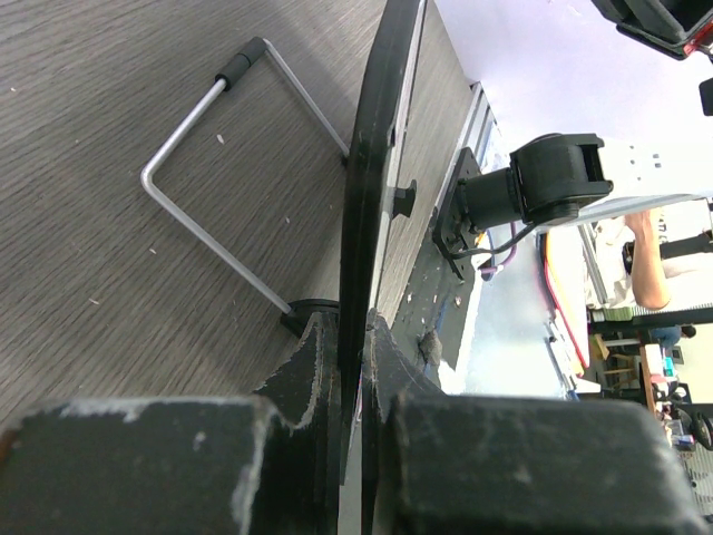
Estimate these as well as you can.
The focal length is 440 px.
The spot at (171, 230) is at a depth of 8.1 in.
Relative to the camera, the spot at (81, 164) sits at a depth of 7.0 in.
From the lens, the spot at (296, 206) is about 11.2 in away.
The vector from the spot at (127, 341) to the spot at (296, 206) has a length of 5.4 in.
distance from the spot at (436, 262) to the spot at (216, 54) is roughly 11.0 in
